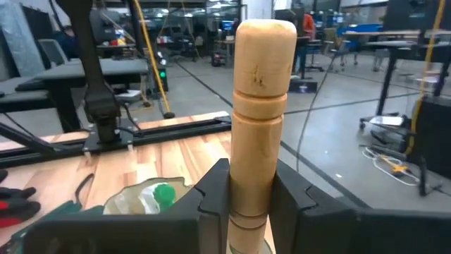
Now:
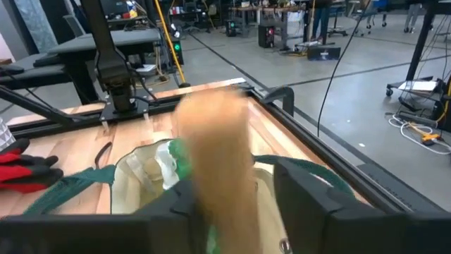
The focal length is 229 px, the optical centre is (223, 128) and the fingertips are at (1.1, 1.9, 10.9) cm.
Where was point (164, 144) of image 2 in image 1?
[149, 188]
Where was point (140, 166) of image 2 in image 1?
[127, 206]
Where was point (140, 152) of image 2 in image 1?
[127, 192]
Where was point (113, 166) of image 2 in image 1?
[101, 206]
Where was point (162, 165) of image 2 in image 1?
[146, 206]
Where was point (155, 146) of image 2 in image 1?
[141, 187]
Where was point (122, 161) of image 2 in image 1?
[111, 201]
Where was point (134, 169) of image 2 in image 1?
[121, 209]
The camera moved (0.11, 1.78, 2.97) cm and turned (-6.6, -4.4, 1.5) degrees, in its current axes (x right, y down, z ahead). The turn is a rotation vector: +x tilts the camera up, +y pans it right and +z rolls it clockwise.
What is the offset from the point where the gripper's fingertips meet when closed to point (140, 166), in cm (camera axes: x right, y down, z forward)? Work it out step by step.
Match in image 1: (127, 206)
Lens distortion: small
Without the rotation = (127, 206) rotated by (6.6, 4.4, -1.5) degrees = (151, 178)
Disparity in y = 178 − 166 = 12 px
Pixels from centre = 178 − 128 = 50 px
Depth = (focal length × move down − pixels from centre × move ahead) / disparity = (229 × 1.78 − 50 × 2.97) / 12 = (407.62 − 148.5) / 12 = 259.12 / 12 = 21.6 cm
Right of the camera = (x − centre x) × depth / focal length = (140 − 223) × 21.6 / 229 = -7.8 cm
Down from the camera = (y − centre y) × depth / focal length = (166 − 128) × 21.6 / 229 = 3.6 cm
Offset = (right, down, depth) − fingertips = (-7.8, 3.6, 21.6) − (1.1, 1.9, 10.9) = (-8.9, 1.7, 10.7) cm
Is that point where the fingertips would close? no
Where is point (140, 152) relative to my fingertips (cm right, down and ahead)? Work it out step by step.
Match in image 1: (127, 192)
Lens distortion: small
Without the rotation = (127, 192) rotated by (6.6, 4.4, -1.5) degrees = (150, 165)
Disparity in y = 165 − 152 = 13 px
Pixels from centre = 165 − 128 = 37 px
Depth = (focal length × move down − pixels from centre × move ahead) / disparity = (229 × 1.78 − 37 × 2.97) / 13 = (407.62 − 109.89) / 13 = 297.73 / 13 = 22.9 cm
Right of the camera = (x − centre x) × depth / focal length = (140 − 223) × 22.9 / 229 = -8.3 cm
Down from the camera = (y − centre y) × depth / focal length = (152 − 128) × 22.9 / 229 = 2.4 cm
Offset = (right, down, depth) − fingertips = (-8.3, 2.4, 22.9) − (1.1, 1.9, 10.9) = (-9.4, 0.5, 12.0) cm
Is that point where the fingertips would close? no
